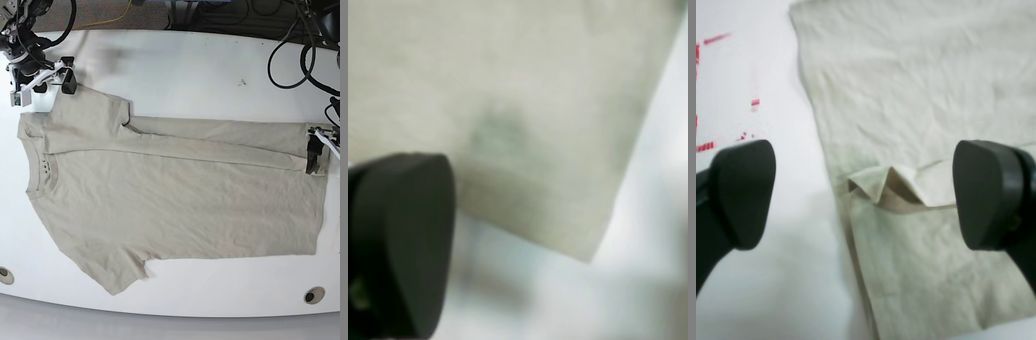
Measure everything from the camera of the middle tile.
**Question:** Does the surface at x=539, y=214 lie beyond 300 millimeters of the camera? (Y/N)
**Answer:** N

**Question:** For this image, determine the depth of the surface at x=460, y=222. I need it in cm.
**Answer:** 15.1 centimeters

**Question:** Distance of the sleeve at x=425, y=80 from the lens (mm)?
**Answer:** 157 millimeters

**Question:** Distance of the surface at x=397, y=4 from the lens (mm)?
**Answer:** 159 millimeters

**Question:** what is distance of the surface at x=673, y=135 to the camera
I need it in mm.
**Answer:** 126 millimeters

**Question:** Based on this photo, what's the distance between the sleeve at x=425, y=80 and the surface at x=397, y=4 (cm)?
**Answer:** 2.7 centimeters

